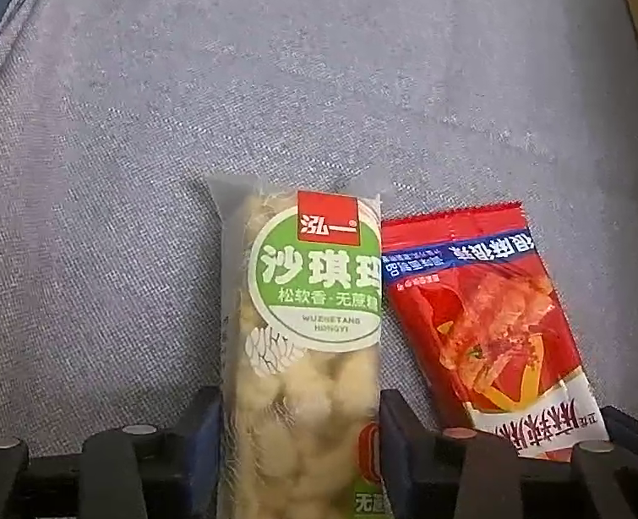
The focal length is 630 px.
Estimate the distance from the camera to the point at (528, 94). 10.3 in
what is the distance from camera to the point at (50, 28) minus the distance to the point at (100, 410) 2.0 in
From the viewpoint of this shot, is the point at (115, 399) under 10 in away? (yes/no) yes
Give me the direct distance from the point at (454, 314) to the point at (55, 152). 5.4 in
I want to know how far the point at (115, 399) is from the point at (357, 351). 3.1 in
Say the depth of the point at (454, 314). 6.5 in
From where this photo was taken, how far away is the point at (357, 351)? 5.3 in
Find the distance between the point at (55, 152) and the camera. 7.7 in
